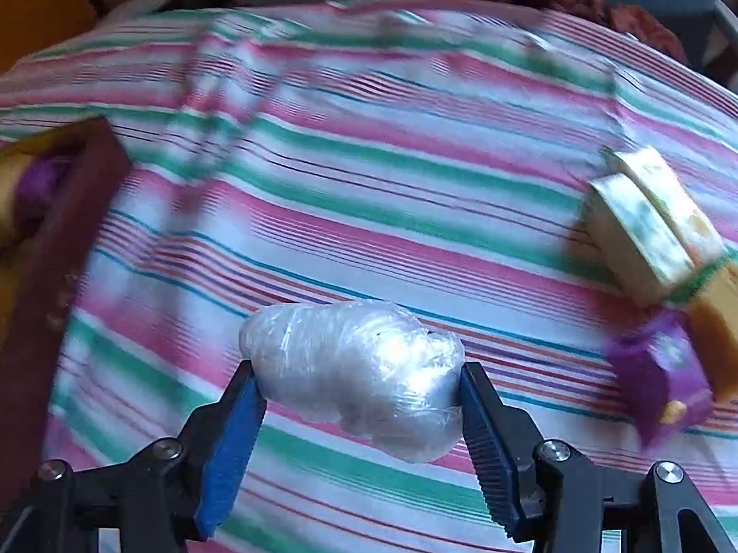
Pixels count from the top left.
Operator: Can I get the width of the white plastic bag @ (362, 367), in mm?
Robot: 37 mm
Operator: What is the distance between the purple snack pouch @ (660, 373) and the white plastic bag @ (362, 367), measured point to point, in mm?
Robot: 138 mm
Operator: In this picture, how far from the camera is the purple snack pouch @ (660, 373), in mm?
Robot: 139 mm
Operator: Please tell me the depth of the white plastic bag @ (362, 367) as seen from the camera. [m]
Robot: 0.101 m
